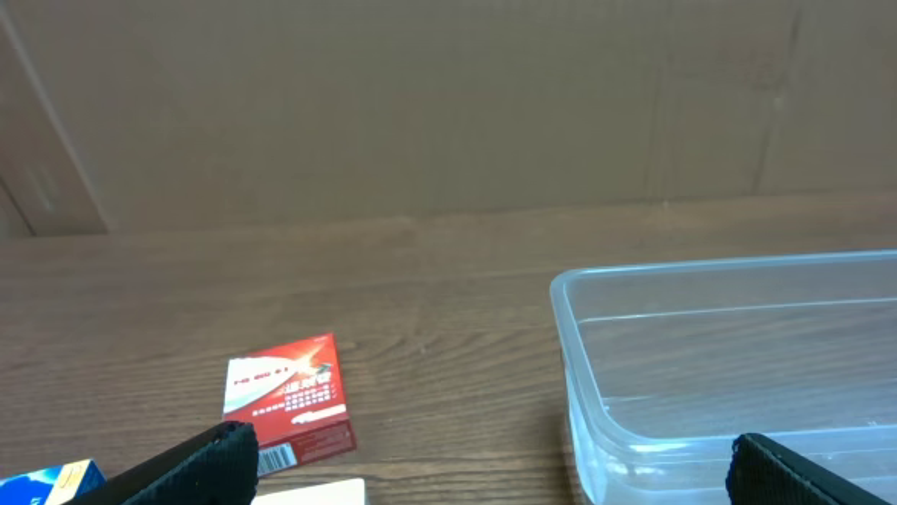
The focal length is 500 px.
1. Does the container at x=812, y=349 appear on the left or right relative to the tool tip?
The container at x=812, y=349? right.
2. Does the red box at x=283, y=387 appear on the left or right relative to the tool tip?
The red box at x=283, y=387? left.
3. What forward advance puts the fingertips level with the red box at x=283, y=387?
It's 18 centimeters.
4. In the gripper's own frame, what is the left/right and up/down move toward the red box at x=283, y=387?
Go 13 centimeters left and 13 centimeters down.
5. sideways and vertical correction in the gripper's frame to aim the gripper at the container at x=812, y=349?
Shift 24 centimeters right and 14 centimeters down.
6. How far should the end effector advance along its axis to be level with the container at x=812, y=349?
It's 24 centimeters.
